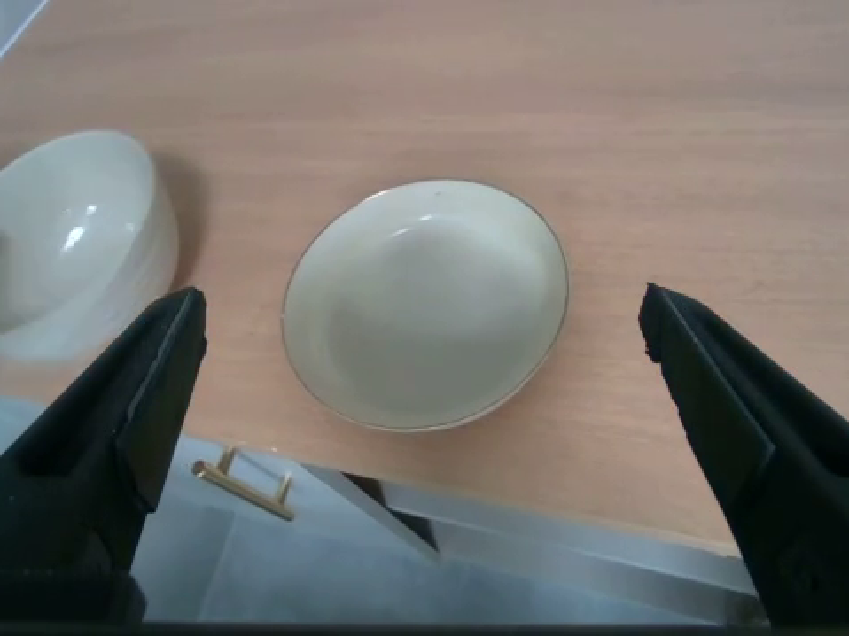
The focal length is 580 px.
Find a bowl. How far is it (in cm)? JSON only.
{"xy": [428, 293], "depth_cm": 29.4}
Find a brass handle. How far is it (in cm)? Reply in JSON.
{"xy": [247, 491], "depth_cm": 39.4}
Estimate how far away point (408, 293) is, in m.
0.298
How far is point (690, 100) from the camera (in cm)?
31.9
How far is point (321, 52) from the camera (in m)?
0.445
